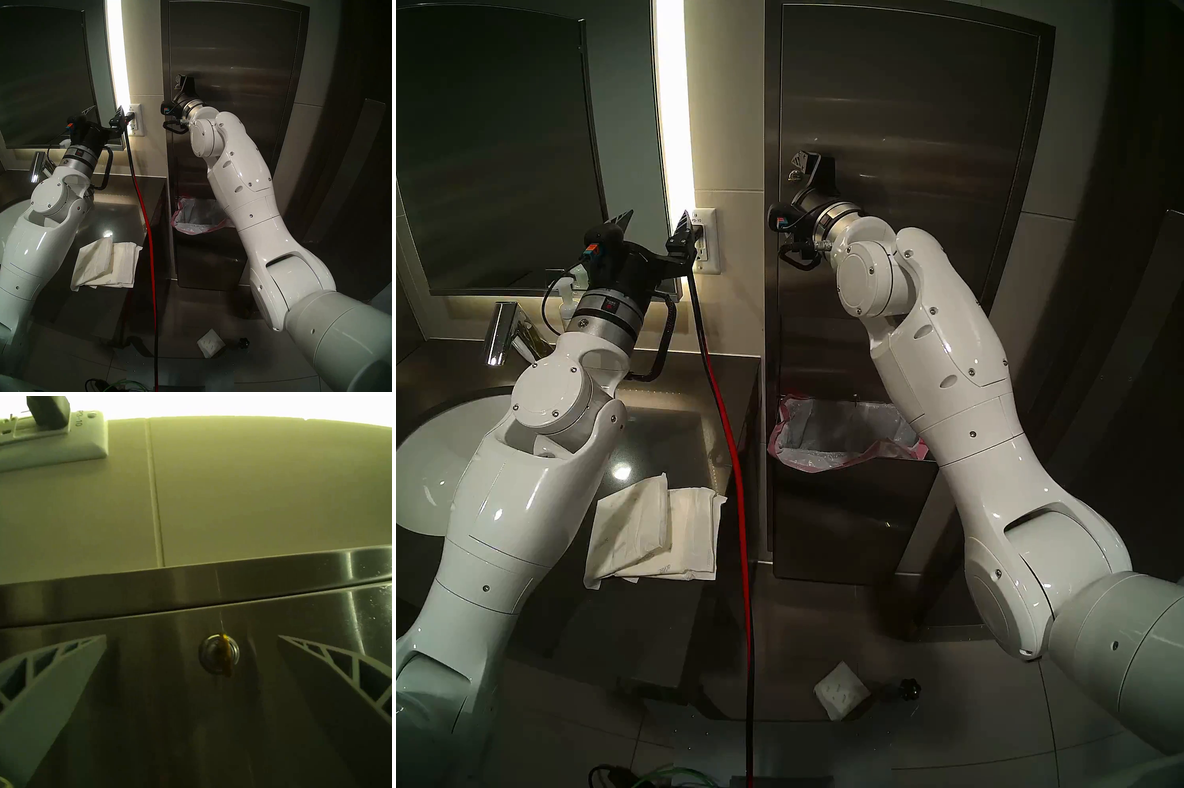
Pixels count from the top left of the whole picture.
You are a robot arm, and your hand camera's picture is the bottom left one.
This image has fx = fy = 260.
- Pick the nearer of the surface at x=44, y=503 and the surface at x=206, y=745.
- The closer one is the surface at x=206, y=745.
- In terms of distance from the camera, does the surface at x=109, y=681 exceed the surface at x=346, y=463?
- nope
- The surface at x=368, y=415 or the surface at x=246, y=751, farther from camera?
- The surface at x=368, y=415.
